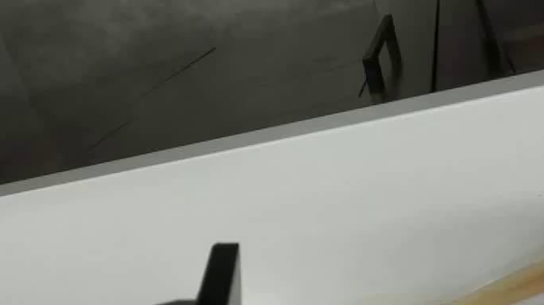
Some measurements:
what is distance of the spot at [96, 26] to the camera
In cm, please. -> About 148.2 centimeters.
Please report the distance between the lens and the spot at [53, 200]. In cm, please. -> About 55.6 centimeters.
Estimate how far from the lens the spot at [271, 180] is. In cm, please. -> About 48.4 centimeters.
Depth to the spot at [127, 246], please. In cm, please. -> About 55.4 centimeters.
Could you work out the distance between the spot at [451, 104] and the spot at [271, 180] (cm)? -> About 15.5 centimeters.
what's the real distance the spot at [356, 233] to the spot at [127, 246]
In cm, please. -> About 22.0 centimeters.
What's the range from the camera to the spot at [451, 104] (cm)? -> About 42.2 centimeters.
